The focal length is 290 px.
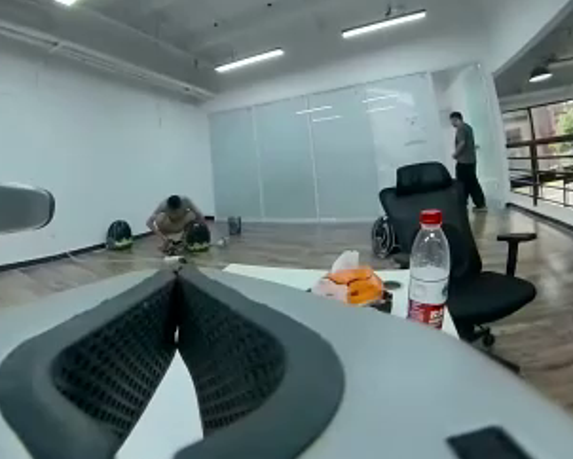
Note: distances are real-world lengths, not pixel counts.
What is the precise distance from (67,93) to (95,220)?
194.3 cm

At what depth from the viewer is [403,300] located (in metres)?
0.719

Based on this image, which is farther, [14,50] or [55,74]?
[55,74]

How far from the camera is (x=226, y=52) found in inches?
200.81

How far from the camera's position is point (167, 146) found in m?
4.867

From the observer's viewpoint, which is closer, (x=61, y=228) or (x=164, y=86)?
(x=61, y=228)

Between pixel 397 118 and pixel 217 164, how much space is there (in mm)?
3656

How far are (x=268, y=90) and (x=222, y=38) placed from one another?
4.731 feet

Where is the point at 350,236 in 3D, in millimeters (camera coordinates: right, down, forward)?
(919, 110, 4502)

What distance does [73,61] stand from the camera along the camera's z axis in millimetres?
2770

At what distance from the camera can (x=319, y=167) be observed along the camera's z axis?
17.747 ft

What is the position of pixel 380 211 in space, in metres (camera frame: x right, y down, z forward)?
(1.613, -0.260, 5.254)

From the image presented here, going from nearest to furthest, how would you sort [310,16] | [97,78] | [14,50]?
1. [14,50]
2. [97,78]
3. [310,16]

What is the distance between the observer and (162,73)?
4.062 metres

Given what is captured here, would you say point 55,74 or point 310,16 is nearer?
point 55,74

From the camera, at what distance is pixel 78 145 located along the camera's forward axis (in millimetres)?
3129

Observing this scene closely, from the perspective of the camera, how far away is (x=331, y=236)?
459.1 centimetres

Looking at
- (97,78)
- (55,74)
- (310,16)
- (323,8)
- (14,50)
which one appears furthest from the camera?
(310,16)

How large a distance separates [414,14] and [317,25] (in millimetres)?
2031

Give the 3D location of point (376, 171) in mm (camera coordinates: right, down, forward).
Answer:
(1574, -922, 5129)

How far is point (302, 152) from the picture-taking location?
5.437m

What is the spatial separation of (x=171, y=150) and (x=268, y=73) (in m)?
2.574

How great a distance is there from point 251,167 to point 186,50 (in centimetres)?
272.4
